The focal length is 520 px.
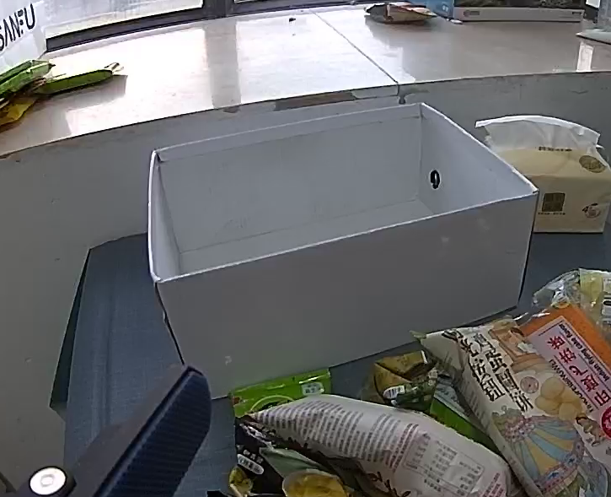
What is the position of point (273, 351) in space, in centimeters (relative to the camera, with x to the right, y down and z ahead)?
(-2.5, 7.5, 37.5)

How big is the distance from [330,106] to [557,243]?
287 millimetres

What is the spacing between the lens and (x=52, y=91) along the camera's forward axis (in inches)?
25.14

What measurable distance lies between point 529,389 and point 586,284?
0.416ft

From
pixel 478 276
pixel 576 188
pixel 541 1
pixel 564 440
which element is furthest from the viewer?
pixel 541 1

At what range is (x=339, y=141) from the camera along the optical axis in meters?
0.519

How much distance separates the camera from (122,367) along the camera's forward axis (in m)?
0.424

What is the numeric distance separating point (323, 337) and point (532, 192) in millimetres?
192

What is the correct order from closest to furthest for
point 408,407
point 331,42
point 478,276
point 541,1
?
point 408,407
point 478,276
point 331,42
point 541,1

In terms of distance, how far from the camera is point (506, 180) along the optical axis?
0.403 m

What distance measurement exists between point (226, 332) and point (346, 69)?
0.388 meters

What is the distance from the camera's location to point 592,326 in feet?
1.058

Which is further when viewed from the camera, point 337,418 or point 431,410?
point 431,410

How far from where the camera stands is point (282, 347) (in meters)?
0.376

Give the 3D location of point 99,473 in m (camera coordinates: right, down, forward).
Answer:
(-0.037, 0.038, 0.078)

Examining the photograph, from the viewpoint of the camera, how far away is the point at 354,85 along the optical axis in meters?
0.558

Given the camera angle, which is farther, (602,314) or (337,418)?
(602,314)

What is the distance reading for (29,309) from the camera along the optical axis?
23.84 inches

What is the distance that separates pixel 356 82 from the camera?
0.569m

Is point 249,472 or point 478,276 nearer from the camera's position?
point 249,472

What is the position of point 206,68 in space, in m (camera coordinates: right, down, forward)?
(-0.141, -0.233, 0.657)

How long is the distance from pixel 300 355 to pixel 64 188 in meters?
0.338

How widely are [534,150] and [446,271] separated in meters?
0.212
